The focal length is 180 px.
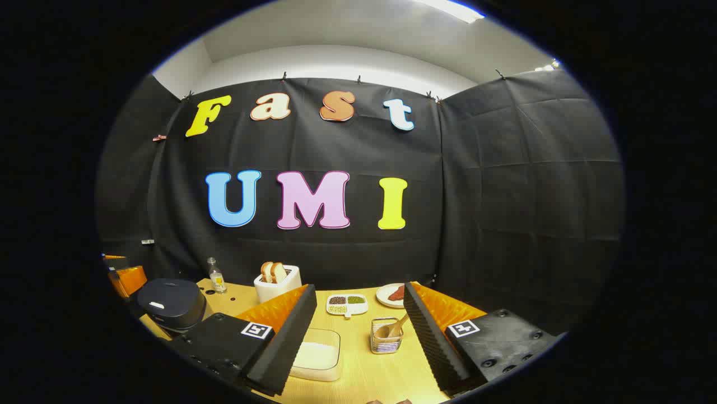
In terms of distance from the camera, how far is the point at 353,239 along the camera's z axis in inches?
36.05

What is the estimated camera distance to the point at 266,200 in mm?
794

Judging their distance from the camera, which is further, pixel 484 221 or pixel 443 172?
pixel 443 172

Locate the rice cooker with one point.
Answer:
(168, 303)

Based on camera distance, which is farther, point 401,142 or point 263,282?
point 401,142

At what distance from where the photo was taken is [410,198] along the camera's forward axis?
1068 mm

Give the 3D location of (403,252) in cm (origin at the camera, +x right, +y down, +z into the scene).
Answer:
(25.7, 31.0, 101.5)

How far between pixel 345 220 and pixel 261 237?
1.435ft

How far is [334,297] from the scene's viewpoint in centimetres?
66.3

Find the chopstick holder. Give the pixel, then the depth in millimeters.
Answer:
(385, 335), 341 millimeters

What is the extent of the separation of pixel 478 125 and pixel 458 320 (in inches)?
53.19

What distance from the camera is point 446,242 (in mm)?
1051

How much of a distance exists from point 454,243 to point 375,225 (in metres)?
0.54

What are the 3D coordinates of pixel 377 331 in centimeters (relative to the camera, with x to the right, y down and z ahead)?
(4.6, 36.4, 36.1)

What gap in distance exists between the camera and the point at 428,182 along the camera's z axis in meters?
1.13

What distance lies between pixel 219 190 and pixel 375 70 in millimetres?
1577

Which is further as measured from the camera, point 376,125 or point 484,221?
point 376,125

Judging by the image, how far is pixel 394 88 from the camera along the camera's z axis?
1.15m

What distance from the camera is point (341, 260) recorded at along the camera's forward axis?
885 mm
